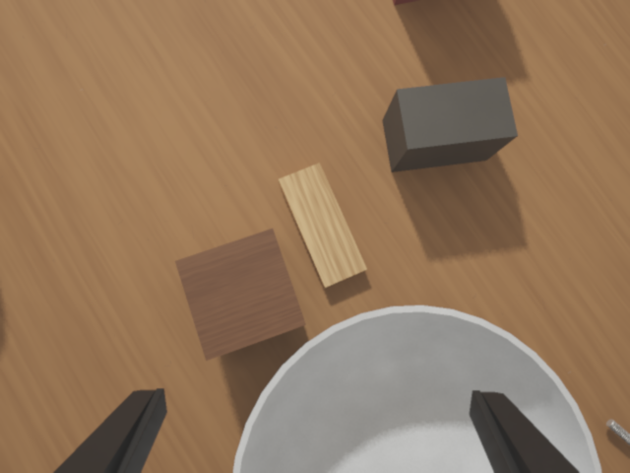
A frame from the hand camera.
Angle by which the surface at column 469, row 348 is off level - 53°
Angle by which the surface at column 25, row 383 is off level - 0°
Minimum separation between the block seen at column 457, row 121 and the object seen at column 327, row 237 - 40 mm
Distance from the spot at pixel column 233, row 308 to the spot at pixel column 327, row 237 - 75 mm
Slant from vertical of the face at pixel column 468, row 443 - 84°
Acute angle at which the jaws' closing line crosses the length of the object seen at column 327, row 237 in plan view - 66°
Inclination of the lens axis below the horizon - 80°
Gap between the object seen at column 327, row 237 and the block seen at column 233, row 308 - 16 mm
